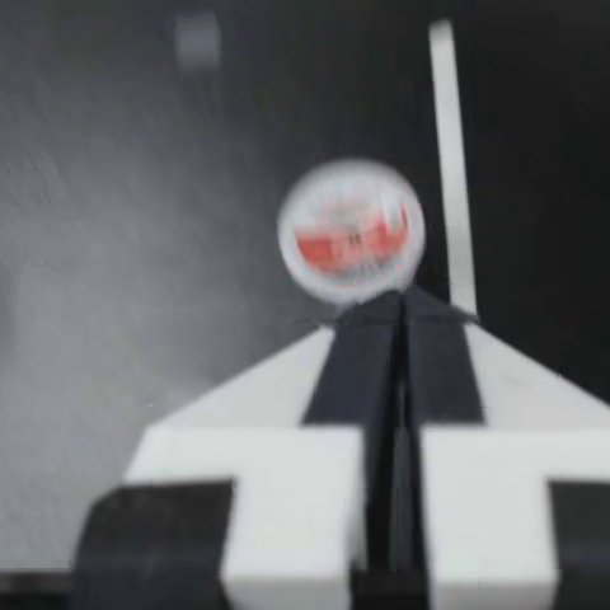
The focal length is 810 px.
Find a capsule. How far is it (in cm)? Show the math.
Position in the image: (352, 231)
Opposite edges: (281, 253), (421, 208)
Apparent span = √((421 - 281)² + (253 - 208)²) = 147 px
Real span ≈ 5.4 cm
Depth = focal length × real span / apparent span = 810 × 5.4 / 147 = 29.8 cm
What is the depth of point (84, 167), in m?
0.348
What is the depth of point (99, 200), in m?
0.343
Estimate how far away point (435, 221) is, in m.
0.319
